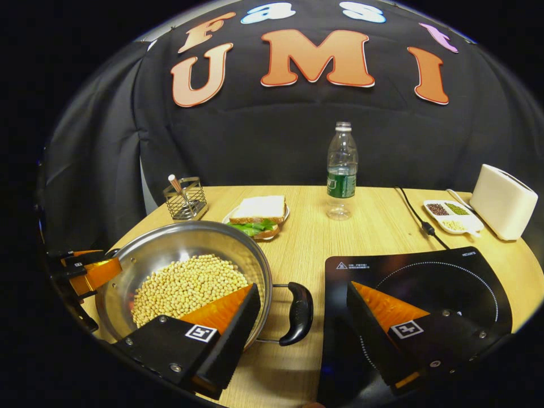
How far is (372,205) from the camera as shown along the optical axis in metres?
0.401

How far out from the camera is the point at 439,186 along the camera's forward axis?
0.452 metres

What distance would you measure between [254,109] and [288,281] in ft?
1.782

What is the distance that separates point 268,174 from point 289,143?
141mm

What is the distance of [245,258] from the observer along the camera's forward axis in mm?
230

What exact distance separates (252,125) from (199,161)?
26.2 centimetres

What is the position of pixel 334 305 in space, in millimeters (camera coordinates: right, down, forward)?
(62, 124, 157)

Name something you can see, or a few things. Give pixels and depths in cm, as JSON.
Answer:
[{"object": "steel pot", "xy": [162, 249], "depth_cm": 26.5}, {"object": "table", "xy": [304, 243], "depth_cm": 31.8}, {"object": "cooktop", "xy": [417, 277], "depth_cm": 15.7}]

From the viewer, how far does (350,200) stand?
0.350 meters

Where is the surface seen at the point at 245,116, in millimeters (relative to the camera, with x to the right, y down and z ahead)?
(-98, -321, 522)

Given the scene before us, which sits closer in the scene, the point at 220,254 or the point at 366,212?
the point at 220,254

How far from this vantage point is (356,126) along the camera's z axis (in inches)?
17.97

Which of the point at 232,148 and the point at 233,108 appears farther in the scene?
the point at 232,148

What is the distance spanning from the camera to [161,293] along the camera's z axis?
20.4 cm

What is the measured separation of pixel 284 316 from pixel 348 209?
0.277 meters

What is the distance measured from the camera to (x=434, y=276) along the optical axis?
0.480 feet

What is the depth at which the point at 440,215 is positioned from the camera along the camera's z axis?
28.5cm

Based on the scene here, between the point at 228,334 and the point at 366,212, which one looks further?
the point at 366,212
